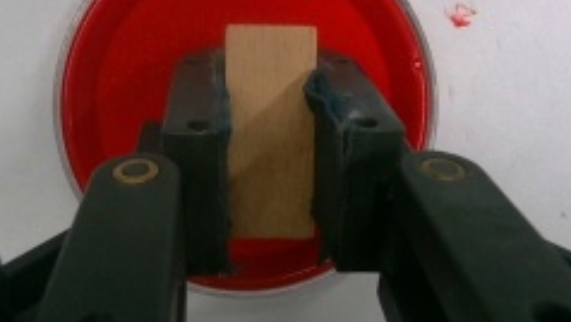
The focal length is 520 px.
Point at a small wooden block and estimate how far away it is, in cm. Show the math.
Pixel: (267, 49)
Endpoints: (271, 27), (271, 236)
Apparent size = 236 - 27 = 209 px
Physical size: about 4.0 cm
Distance from the camera = focal length * physical size / apparent size = 520 * 4.0 / 209 = 10.0 cm
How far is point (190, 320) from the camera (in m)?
0.12
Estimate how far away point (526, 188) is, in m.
0.12
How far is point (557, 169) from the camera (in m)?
0.12
